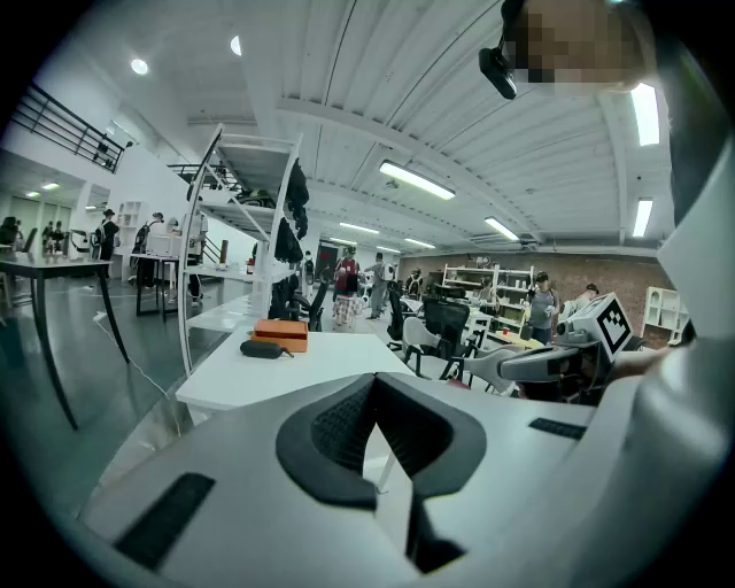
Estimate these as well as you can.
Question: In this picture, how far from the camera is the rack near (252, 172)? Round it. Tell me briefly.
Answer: Estimated at 116 centimeters.

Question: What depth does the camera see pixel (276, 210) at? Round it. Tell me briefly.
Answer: It's roughly 93 centimeters from the lens.

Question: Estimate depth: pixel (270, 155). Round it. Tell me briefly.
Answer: Around 93 centimeters.

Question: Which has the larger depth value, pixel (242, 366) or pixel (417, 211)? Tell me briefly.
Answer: Pixel (417, 211), it's more distant.

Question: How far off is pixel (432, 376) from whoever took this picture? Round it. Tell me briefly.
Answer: It's 129 centimeters away.

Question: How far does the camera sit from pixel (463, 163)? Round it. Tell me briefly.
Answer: I'd estimate 197 centimeters.

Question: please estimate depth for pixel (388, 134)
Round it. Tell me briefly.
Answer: Maybe 162 centimeters.

